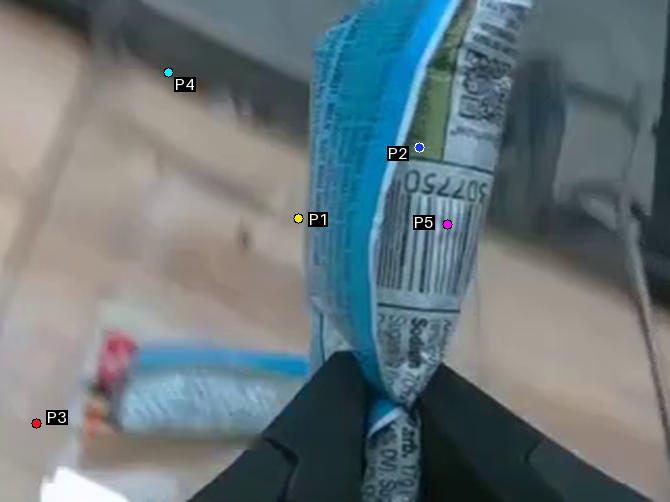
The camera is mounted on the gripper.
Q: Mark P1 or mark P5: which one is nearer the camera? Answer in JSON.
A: {"value": "mark P5"}
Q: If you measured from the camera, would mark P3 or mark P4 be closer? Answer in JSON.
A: {"value": "mark P3"}
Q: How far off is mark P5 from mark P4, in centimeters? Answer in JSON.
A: {"value_cm": 26.7}
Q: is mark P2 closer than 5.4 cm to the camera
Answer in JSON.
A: {"value": false}
